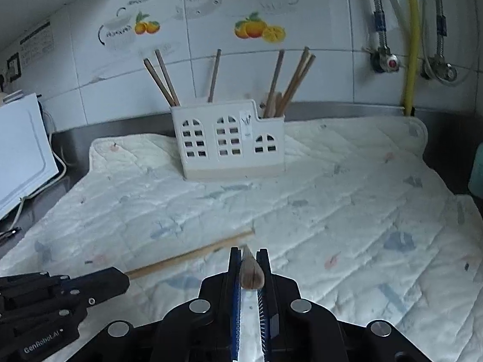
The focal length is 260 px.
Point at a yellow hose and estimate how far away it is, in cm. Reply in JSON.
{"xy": [407, 104], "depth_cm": 44.4}
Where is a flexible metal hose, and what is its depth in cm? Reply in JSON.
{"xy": [378, 14], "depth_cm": 35.3}
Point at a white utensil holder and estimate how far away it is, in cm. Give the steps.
Position in the image: (223, 140)
Edges: (178, 145), (284, 135)
Size in the image = √((284 - 178)² + (145 - 135)²) = 106 px
Physical size ≈ 18.8 cm
Distance = focal length × physical size / size in the image = 260 × 18.8 / 106 = 46.1 cm
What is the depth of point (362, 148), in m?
0.488
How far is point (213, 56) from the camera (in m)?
0.482
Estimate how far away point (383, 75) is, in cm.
44.1
